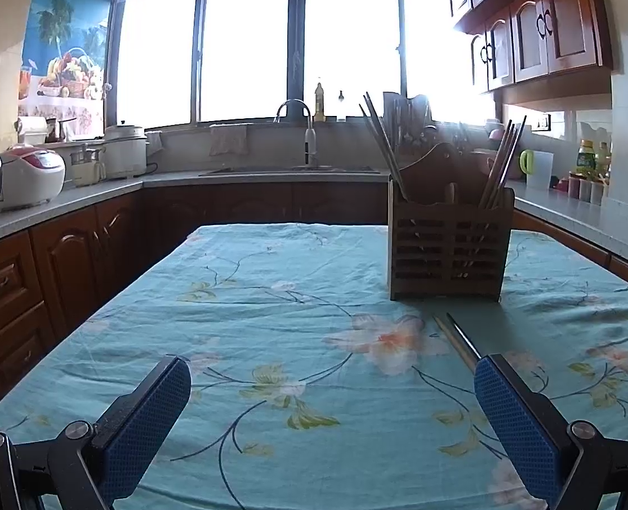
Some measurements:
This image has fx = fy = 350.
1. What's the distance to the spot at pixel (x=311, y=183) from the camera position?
4.6 ft
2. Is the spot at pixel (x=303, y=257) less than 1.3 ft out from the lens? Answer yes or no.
no
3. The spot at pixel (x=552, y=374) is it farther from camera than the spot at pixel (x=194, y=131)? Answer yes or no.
no
